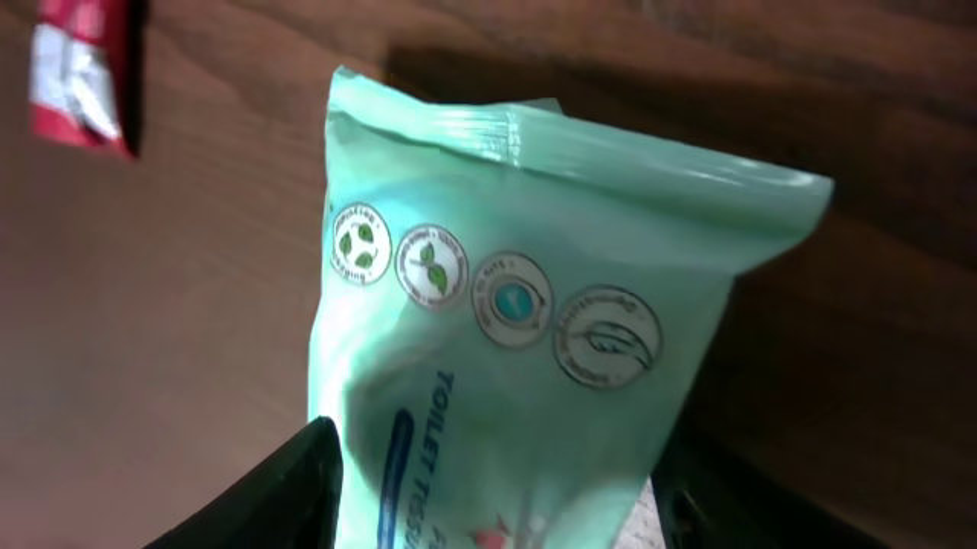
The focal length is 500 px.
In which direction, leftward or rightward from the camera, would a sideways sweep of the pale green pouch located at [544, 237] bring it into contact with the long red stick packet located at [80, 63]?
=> leftward
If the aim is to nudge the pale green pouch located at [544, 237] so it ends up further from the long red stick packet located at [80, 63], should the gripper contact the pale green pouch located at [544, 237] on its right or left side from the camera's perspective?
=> left
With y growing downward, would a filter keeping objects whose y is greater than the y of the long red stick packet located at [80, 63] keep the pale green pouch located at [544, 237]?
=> yes
